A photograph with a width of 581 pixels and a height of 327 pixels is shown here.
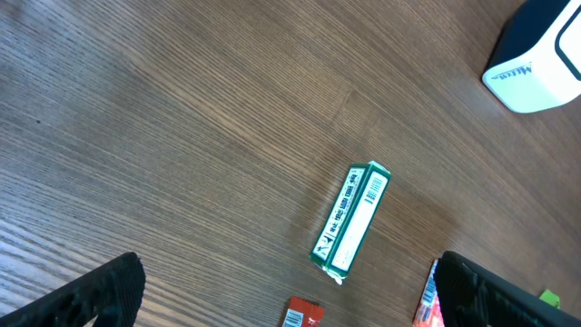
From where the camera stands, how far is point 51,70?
19.0 centimetres

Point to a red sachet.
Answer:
[304,315]

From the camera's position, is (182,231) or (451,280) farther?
(182,231)

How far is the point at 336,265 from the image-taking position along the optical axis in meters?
0.234

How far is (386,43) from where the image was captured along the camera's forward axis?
0.291 metres

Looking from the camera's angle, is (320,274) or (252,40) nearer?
(252,40)

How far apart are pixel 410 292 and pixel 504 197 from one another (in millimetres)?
177

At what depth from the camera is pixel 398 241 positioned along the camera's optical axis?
0.990 feet

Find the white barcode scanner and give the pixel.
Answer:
(536, 63)

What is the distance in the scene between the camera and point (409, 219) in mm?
307

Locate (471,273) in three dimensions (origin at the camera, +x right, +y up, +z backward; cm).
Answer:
(4.8, -2.9, -7.7)

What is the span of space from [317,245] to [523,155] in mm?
314

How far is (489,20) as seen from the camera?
347 millimetres

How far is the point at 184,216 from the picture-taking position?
8.76 inches

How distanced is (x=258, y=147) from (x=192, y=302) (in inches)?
5.14

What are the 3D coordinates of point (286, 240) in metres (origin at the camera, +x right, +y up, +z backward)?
(-0.004, -0.065, -0.254)

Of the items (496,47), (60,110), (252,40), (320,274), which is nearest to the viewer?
(60,110)

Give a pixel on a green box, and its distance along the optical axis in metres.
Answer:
[350, 218], 0.240 metres

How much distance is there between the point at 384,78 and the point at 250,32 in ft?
0.452

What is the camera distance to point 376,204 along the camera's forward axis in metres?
0.246
